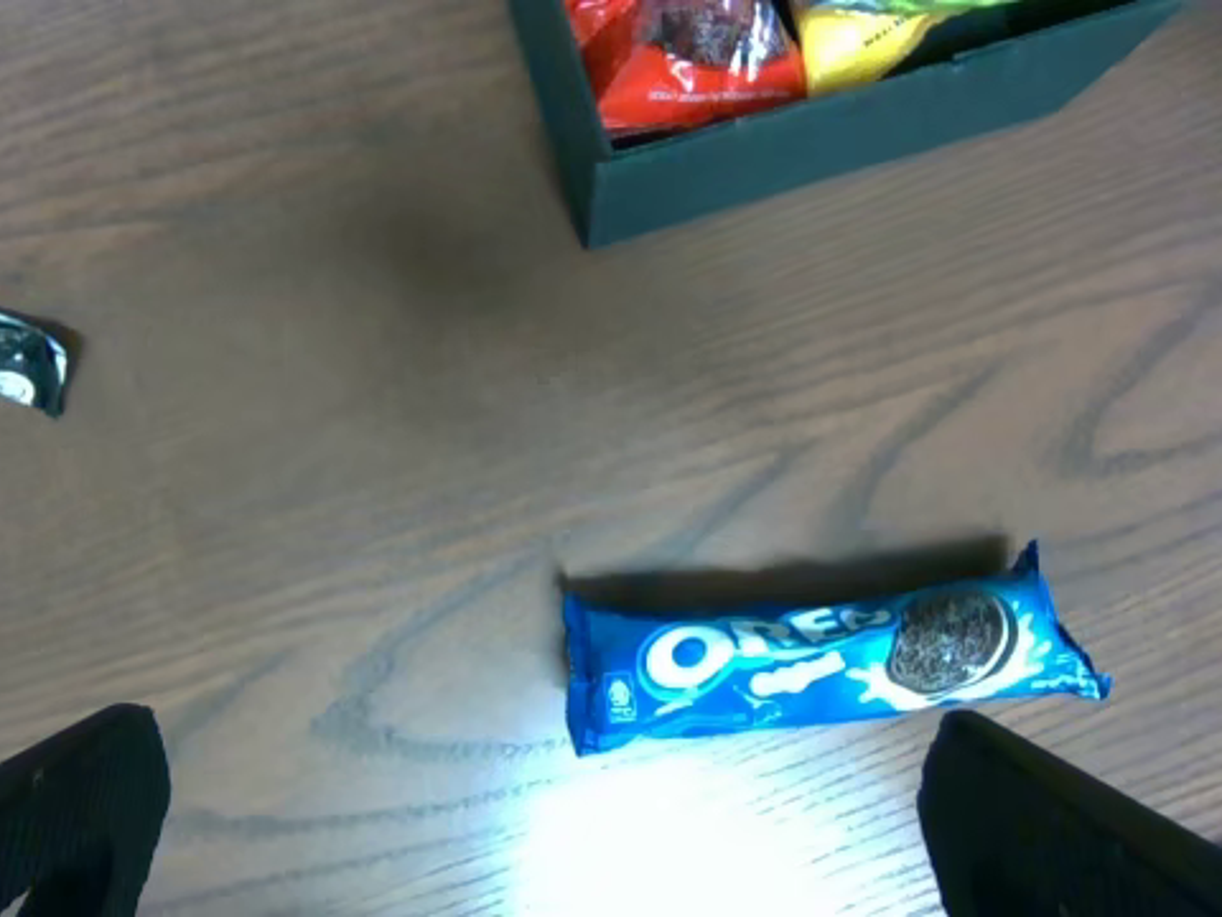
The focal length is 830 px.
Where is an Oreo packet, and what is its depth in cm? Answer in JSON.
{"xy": [775, 666], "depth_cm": 27.7}
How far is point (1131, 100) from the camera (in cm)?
33.7
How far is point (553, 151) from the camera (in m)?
0.34
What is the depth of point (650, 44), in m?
0.28
